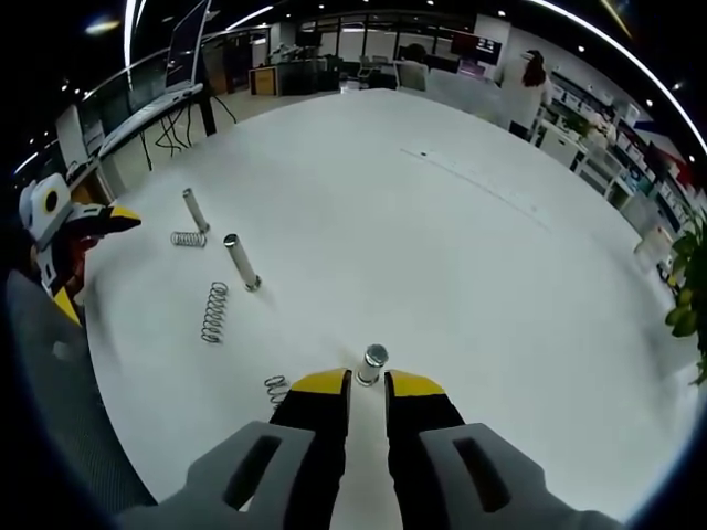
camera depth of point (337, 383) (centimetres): 9.1
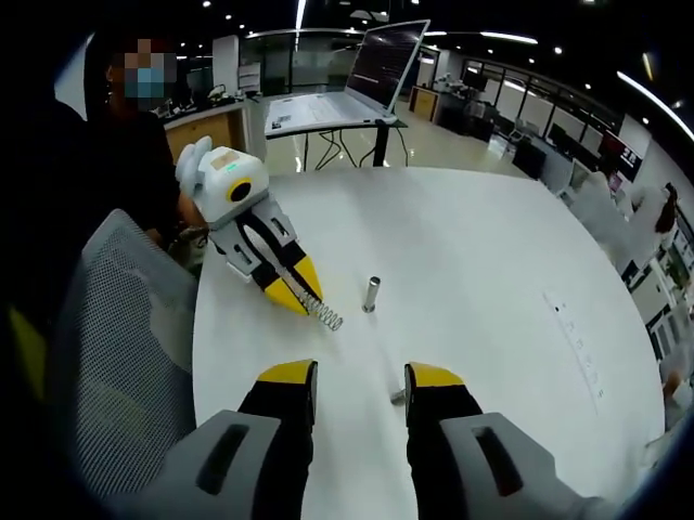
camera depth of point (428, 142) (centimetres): 317.5
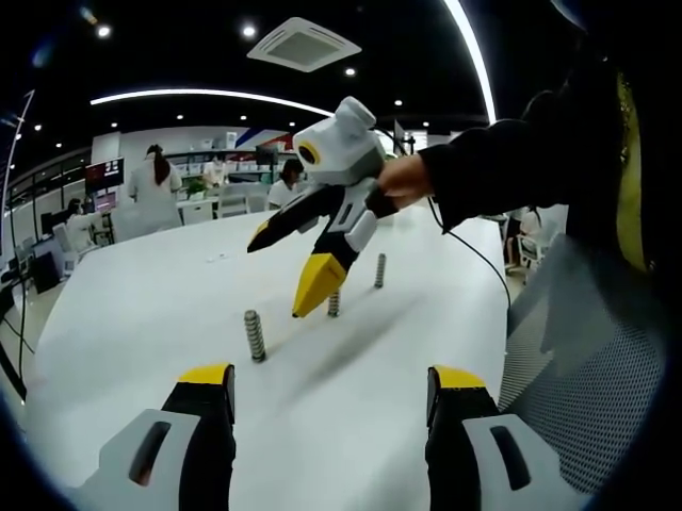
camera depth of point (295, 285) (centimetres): 37.9
